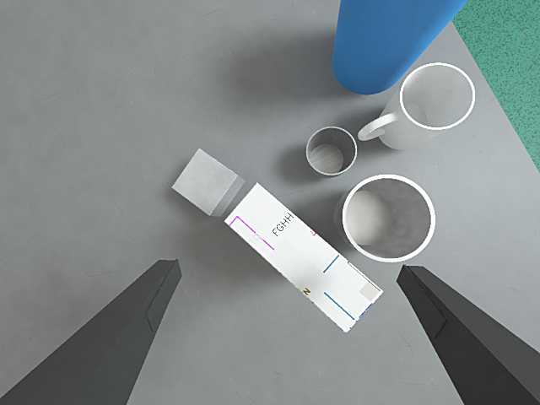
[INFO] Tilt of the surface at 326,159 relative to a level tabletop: 0°
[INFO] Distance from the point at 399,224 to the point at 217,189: 0.242 m
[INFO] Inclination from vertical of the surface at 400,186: 1°
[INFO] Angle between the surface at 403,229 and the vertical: 4°
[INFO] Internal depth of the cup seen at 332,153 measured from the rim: 0.044 m
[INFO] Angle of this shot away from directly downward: 8°
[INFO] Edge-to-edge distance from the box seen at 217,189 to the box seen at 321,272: 0.052 m
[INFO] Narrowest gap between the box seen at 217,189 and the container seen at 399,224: 0.134 m
